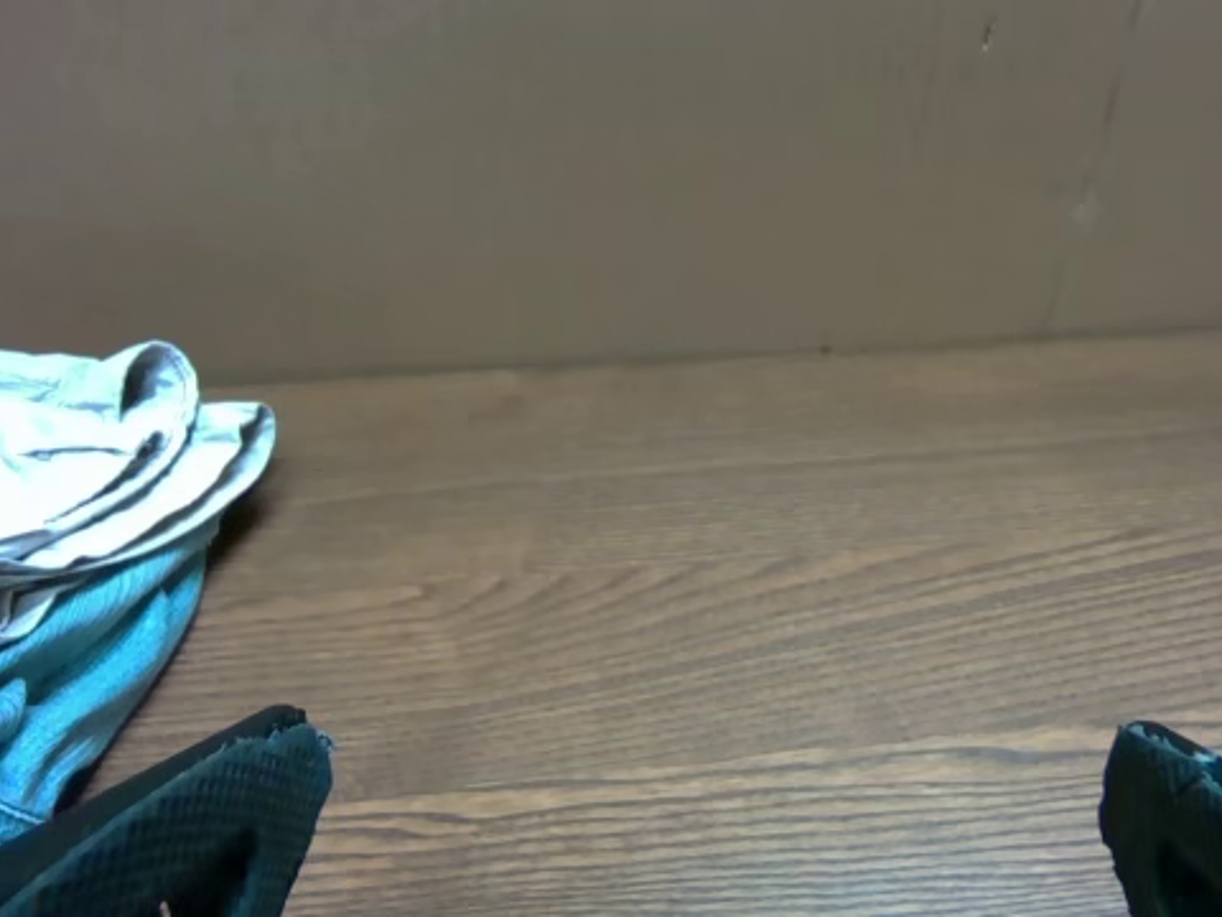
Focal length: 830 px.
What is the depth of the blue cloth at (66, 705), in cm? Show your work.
Real size ≈ 5.0 cm
Endpoints: (16, 642), (103, 752)
Size in the image = √((103 − 16)² + (752 − 642)²) = 140 px
Distance from the camera = focal length × real size ÷ size in the image = 830 × 5.0 ÷ 140 = 29.6 cm
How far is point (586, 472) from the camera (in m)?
0.486
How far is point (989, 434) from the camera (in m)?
0.521
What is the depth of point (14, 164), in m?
0.498
